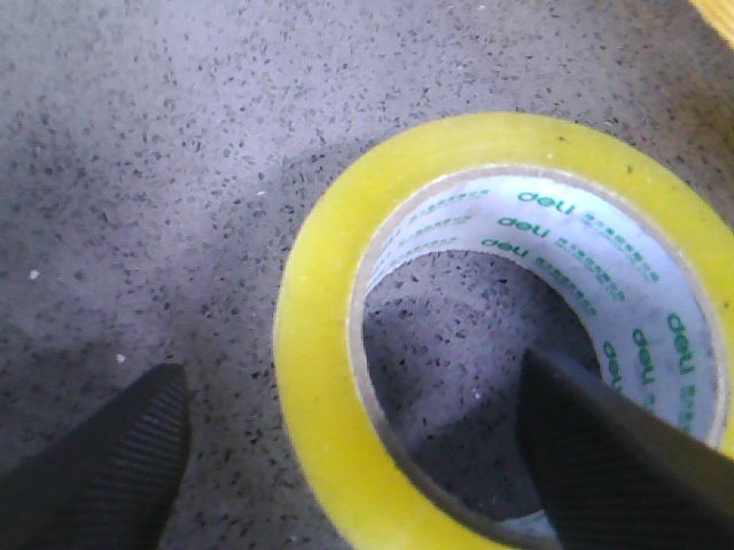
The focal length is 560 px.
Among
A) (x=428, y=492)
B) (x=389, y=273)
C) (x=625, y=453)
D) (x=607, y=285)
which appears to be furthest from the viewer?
(x=389, y=273)

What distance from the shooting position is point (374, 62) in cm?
19.5

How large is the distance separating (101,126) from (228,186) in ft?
0.144

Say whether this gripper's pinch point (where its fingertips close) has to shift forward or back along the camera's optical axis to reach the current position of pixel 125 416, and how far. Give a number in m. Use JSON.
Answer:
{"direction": "back", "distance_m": 0.028}

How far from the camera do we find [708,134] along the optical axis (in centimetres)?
19.8

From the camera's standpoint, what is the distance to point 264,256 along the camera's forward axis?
168mm

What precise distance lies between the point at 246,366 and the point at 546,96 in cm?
13.5

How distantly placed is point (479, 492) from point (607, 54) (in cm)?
15.7

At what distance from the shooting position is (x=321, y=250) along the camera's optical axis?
0.115 m

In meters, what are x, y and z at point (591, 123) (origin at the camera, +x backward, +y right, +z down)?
(-0.195, 0.077, -0.044)

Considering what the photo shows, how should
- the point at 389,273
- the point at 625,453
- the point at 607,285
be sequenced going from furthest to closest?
the point at 389,273, the point at 607,285, the point at 625,453

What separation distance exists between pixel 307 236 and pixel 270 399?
0.058 meters

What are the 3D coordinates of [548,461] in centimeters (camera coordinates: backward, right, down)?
(-10.3, 3.3, 3.8)

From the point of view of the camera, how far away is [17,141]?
172 millimetres

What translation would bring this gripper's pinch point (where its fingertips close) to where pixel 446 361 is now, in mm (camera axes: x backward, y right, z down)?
(-46, 23, -2)

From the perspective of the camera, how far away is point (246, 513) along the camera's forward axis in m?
0.143

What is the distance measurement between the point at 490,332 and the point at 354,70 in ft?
0.324

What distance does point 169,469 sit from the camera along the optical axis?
100mm

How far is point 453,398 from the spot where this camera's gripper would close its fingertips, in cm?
4.9

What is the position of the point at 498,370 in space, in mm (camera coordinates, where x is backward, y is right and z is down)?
(-162, 38, 34)

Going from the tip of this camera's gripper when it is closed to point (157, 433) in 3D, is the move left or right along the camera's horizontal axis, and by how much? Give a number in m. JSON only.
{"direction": "left", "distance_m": 0.035}

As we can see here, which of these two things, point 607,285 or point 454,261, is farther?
point 454,261

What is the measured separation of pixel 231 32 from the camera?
0.635ft

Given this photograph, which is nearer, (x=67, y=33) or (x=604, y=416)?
(x=604, y=416)

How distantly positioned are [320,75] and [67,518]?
0.510ft

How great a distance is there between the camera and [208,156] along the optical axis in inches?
6.95

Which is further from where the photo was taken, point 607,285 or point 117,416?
point 607,285
